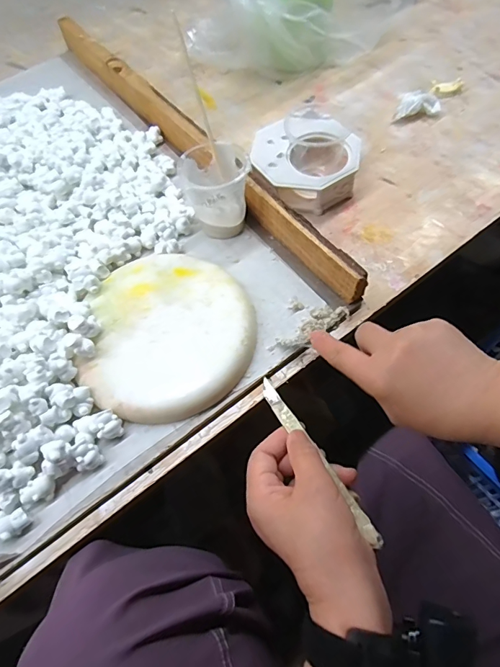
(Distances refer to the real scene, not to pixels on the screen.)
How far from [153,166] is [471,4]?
57.0 centimetres

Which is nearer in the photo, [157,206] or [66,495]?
[66,495]

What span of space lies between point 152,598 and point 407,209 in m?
0.425

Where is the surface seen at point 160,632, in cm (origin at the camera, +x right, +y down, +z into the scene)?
(-4.8, 16.1, 22.5)

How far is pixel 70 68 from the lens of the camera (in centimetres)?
60.9

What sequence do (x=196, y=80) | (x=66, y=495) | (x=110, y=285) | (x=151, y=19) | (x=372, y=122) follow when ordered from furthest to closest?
(x=151, y=19) > (x=196, y=80) > (x=372, y=122) > (x=110, y=285) > (x=66, y=495)

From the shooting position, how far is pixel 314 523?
255mm

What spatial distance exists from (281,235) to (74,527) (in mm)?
315

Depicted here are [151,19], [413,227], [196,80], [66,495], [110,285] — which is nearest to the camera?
[66,495]

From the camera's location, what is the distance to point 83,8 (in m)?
0.693

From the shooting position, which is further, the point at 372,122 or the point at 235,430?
the point at 235,430

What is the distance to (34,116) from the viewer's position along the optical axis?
525 mm

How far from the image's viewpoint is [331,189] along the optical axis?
0.445 meters

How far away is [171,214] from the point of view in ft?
1.441

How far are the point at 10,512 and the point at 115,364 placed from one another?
13.3cm

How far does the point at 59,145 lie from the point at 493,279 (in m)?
1.274

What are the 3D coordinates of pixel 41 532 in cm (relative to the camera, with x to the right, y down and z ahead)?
(-15.7, 15.0, 31.5)

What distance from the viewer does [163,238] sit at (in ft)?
1.406

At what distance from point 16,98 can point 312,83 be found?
1.304 ft

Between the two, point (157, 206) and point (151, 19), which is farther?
point (151, 19)

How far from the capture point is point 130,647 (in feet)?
0.702

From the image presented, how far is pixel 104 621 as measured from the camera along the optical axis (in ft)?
0.726

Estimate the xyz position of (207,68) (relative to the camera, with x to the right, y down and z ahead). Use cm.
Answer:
(-6.1, -37.8, 59.5)
